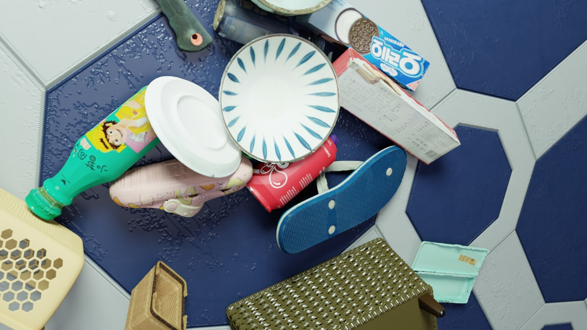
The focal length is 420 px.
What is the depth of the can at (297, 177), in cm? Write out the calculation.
Opposite edges: (257, 200), (334, 134)
True span ≈ 15.7 cm
Apparent span = √((334 − 257)² + (200 − 134)²) = 101 px
Distance = focal length × true span / apparent span = 420 × 15.7 / 101 = 65.3 cm
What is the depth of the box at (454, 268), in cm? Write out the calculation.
Opposite edges: (411, 266), (481, 266)
True span ≈ 14.6 cm
Apparent span = 481 − 411 = 70 px
Distance = focal length × true span / apparent span = 420 × 14.6 / 70 = 87.6 cm
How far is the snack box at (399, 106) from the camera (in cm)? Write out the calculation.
Opposite edges: (333, 63), (445, 153)
True span ≈ 23.7 cm
Apparent span = √((445 − 333)² + (153 − 63)²) = 144 px
Distance = focal length × true span / apparent span = 420 × 23.7 / 144 = 69.1 cm
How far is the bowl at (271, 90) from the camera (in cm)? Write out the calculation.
Opposite edges: (278, 33), (278, 163)
True span ≈ 18.7 cm
Apparent span = 163 − 33 = 130 px
Distance = focal length × true span / apparent span = 420 × 18.7 / 130 = 60.4 cm
